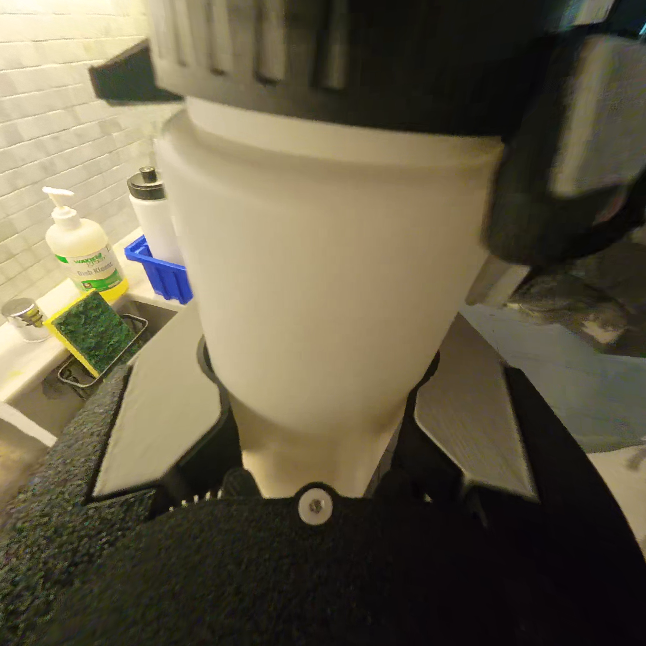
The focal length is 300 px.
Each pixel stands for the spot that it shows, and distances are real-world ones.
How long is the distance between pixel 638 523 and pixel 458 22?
1.429 ft

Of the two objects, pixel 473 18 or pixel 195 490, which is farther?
pixel 195 490

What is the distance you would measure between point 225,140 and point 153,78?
38 millimetres

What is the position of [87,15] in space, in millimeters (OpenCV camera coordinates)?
(-394, -517, 488)

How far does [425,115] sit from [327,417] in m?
0.062

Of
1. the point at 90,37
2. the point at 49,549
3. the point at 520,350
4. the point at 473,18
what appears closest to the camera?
the point at 473,18

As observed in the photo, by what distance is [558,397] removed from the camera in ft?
5.033

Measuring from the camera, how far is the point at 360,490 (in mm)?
117

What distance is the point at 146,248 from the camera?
52.5 centimetres

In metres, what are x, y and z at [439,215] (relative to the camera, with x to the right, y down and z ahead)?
(0.016, -0.015, 0.042)

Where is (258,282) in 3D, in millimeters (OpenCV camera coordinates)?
(-11, -7, 49)

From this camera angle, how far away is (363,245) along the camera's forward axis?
0.042 m

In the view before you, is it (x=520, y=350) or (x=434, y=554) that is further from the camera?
(x=520, y=350)

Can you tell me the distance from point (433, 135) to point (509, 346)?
2022 mm

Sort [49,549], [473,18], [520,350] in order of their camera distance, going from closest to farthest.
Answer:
[473,18] → [49,549] → [520,350]

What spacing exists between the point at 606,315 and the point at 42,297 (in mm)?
778

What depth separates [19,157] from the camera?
452 millimetres

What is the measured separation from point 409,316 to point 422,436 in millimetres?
33

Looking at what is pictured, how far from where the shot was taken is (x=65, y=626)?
41 millimetres

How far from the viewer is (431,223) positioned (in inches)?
1.66

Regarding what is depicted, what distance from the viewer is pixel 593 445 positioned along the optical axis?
1.368 metres

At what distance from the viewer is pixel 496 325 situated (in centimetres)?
185.8

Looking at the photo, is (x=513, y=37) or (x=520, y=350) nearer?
(x=513, y=37)
